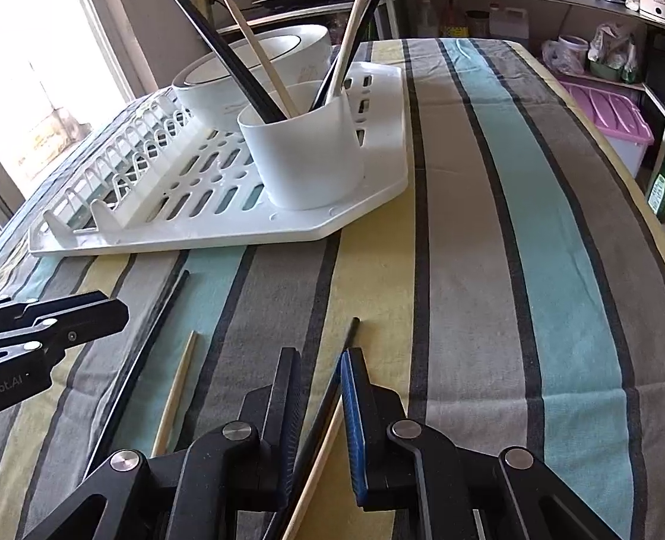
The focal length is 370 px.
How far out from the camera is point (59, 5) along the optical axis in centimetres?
126.2

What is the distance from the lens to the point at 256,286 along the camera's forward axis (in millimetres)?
205

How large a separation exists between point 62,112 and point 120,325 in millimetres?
3884

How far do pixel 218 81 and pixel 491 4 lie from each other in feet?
4.481

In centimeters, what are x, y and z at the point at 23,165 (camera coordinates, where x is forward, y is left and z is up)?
(250.1, 299.8, 102.6)

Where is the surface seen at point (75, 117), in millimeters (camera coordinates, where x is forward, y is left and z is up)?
(2539, 2351, 1416)

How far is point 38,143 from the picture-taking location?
260.3 centimetres

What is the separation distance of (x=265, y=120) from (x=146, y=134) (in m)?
0.295

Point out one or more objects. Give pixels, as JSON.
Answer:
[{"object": "blown-out window", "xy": [22, 48]}]

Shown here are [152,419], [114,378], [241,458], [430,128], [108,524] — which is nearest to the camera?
[108,524]

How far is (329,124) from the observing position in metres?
0.189

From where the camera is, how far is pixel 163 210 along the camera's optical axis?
10.61 inches

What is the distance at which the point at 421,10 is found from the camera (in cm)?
111.3

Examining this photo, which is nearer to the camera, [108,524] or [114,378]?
[108,524]

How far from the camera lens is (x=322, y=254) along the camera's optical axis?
212 mm

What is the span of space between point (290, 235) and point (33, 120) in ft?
12.805

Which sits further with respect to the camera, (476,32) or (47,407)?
(476,32)

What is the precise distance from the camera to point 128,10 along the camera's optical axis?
849 mm
